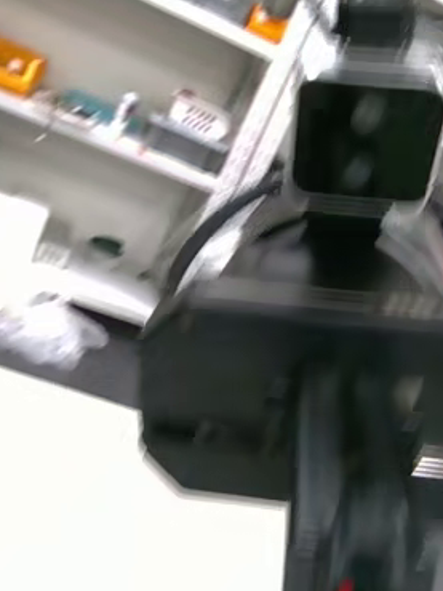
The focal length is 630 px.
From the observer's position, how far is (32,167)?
2755 mm

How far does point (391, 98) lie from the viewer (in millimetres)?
165

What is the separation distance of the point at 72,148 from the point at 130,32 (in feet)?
1.873

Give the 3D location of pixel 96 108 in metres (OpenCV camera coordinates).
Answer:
(-0.533, -0.803, 2.635)

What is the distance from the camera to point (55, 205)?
2.849 meters

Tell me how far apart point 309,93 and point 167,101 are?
9.234ft

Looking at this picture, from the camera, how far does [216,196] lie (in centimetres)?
255.2

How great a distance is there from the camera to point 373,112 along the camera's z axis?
16.9cm

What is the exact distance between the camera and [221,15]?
2318 mm

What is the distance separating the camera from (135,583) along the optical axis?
2.320ft

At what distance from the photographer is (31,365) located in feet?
7.247

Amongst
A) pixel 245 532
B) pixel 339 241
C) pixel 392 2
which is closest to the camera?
pixel 392 2

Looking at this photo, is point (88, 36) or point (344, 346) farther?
point (88, 36)

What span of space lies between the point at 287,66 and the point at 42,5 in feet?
3.581

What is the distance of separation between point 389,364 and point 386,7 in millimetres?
100

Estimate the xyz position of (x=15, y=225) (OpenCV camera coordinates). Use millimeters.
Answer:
(-803, -279, 2455)

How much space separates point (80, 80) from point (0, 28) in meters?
0.389

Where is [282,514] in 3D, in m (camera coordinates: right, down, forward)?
(0.088, 0.312, 0.929)

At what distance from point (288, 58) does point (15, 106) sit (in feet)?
3.452

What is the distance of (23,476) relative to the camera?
0.777m

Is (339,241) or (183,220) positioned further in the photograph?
(183,220)

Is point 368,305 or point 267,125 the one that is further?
point 267,125

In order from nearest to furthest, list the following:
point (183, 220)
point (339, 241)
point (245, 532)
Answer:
point (339, 241) < point (245, 532) < point (183, 220)
